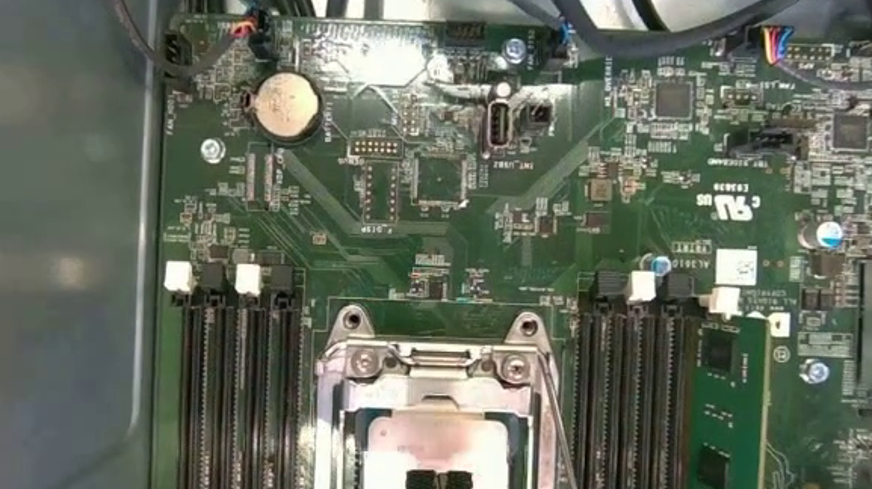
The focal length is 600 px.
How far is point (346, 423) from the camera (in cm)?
18.6
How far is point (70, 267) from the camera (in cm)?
14.5
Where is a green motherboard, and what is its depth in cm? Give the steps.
Position in the image: (494, 206)
Edge pixels: (158, 308), (861, 315)
Size in pixels = √((861 - 158)² + (315 - 308)²) = 703 px
Physical size ≈ 22.4 cm
Depth = focal length × physical size / size in pixels = 600 × 22.4 / 703 = 19.1 cm
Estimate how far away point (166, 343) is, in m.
0.187
